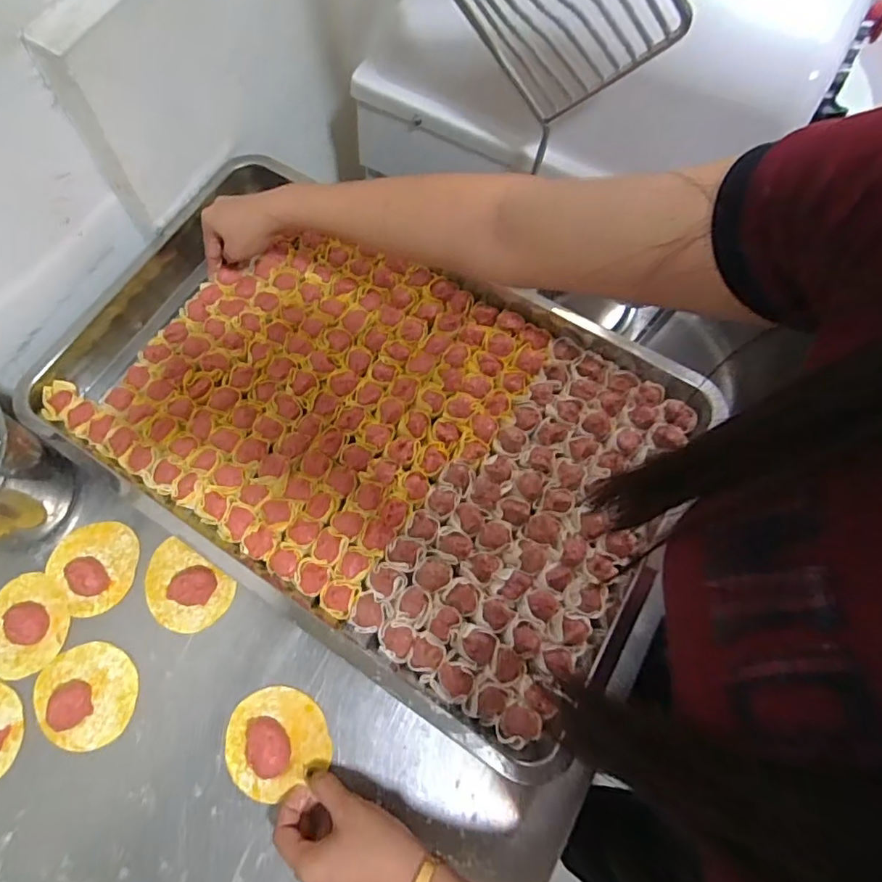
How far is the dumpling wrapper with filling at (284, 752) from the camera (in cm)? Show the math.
Opposite edges: (274, 685), (273, 805)
Physical size ≈ 9.7 cm
Apparent size = √((274 − 273)² + (805 − 685)²) = 120 px
Focal length ≈ 550 px
Distance = focal length × physical size / apparent size = 550 × 9.7 / 120 = 44.5 cm
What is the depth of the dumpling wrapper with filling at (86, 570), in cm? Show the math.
Opposite edges: (93, 523), (93, 617)
Physical size ≈ 8.9 cm
Apparent size = 617 − 523 = 94 px
Distance = focal length × physical size / apparent size = 550 × 8.9 / 94 = 52.1 cm
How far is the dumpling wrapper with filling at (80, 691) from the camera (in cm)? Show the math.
Opposite edges: (89, 642), (89, 752)
Physical size ≈ 9.7 cm
Apparent size = 752 − 642 = 110 px
Distance = focal length × physical size / apparent size = 550 × 9.7 / 110 = 48.5 cm
